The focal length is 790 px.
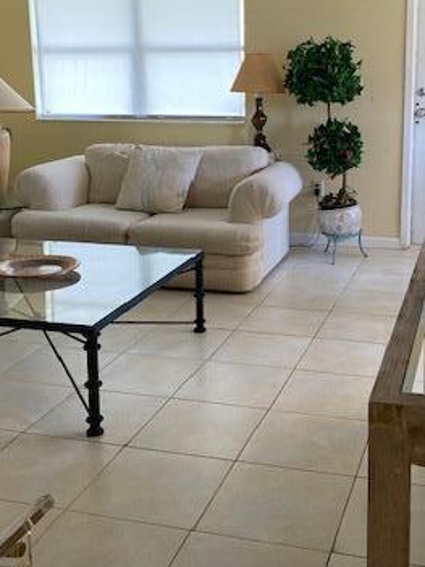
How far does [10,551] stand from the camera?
1.65m

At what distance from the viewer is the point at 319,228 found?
5.60m

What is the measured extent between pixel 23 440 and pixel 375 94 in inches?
137

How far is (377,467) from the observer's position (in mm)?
1576

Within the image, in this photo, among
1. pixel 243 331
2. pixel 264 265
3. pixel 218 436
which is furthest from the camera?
pixel 264 265

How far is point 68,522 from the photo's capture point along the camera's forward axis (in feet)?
8.39

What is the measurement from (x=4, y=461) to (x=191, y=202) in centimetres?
275

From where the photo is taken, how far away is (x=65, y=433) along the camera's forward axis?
3.12 metres

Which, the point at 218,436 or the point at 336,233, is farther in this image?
the point at 336,233

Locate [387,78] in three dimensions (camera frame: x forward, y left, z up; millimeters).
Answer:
(5308, -1201, 1411)

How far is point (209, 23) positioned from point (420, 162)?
1.83m

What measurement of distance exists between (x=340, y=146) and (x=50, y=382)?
2578mm

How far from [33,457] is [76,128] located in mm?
3775

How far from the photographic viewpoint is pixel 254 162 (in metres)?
5.28

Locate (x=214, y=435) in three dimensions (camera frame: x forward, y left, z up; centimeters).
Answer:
(306, -1, -56)

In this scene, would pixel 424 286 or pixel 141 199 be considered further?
pixel 141 199

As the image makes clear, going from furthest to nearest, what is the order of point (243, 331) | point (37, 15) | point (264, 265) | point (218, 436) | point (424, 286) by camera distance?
point (37, 15) > point (264, 265) > point (243, 331) > point (218, 436) > point (424, 286)

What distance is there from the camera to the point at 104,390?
351cm

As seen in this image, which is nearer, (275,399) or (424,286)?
(424,286)

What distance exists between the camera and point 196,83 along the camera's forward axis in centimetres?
581

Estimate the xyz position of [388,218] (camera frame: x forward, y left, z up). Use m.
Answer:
(5.58, -1.25, 0.46)

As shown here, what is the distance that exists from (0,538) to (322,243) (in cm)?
445

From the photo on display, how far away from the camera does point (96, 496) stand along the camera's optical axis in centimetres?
269
